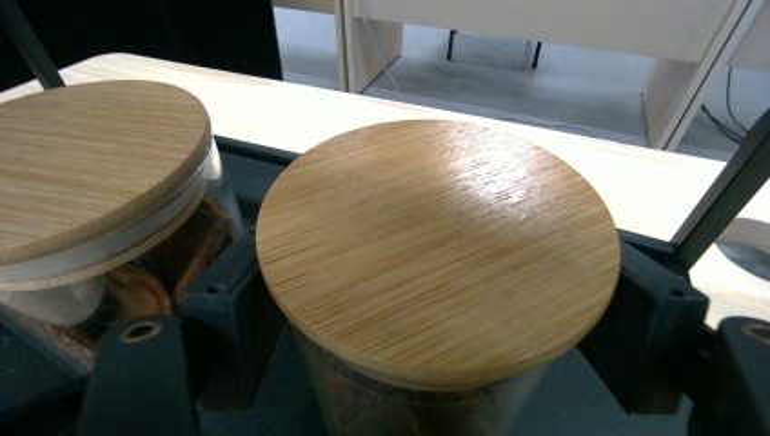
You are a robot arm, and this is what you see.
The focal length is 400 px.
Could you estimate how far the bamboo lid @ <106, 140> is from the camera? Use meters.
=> Around 0.091 meters.
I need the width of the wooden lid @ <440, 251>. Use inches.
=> Around 2.1 inches.
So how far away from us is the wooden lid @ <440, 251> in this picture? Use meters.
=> Around 0.059 meters.
